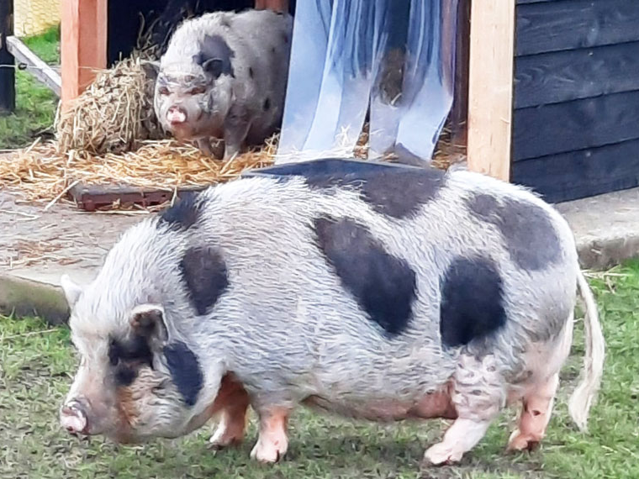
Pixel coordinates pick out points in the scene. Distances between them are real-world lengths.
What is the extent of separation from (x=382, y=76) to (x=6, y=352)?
2403 mm

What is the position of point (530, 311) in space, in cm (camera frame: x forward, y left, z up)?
(353, -51, -17)

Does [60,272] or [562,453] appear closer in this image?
[562,453]

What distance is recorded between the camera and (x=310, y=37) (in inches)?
257

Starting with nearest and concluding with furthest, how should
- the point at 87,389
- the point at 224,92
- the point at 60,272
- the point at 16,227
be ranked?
1. the point at 87,389
2. the point at 60,272
3. the point at 16,227
4. the point at 224,92

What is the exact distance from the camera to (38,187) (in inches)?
264

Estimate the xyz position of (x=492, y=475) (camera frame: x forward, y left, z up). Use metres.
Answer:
(3.56, -0.42, -0.58)

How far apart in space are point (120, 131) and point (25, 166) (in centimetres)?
55

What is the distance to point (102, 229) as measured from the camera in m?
5.88

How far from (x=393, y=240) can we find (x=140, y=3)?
477 cm

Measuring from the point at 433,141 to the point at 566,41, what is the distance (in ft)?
2.27

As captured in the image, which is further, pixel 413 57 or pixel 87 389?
pixel 413 57

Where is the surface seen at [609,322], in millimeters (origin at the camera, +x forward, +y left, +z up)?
(4966, -991, -282)

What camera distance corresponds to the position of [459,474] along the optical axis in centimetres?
357

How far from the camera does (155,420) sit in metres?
3.40

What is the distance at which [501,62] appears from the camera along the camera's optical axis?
18.4 feet

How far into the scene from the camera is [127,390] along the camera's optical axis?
3.39 m

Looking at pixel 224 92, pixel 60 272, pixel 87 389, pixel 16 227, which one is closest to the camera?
pixel 87 389

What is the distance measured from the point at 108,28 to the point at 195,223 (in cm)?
456

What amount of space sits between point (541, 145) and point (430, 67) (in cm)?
61

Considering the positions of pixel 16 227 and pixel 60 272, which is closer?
pixel 60 272

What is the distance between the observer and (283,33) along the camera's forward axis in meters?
7.48

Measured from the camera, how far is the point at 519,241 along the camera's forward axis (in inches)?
141
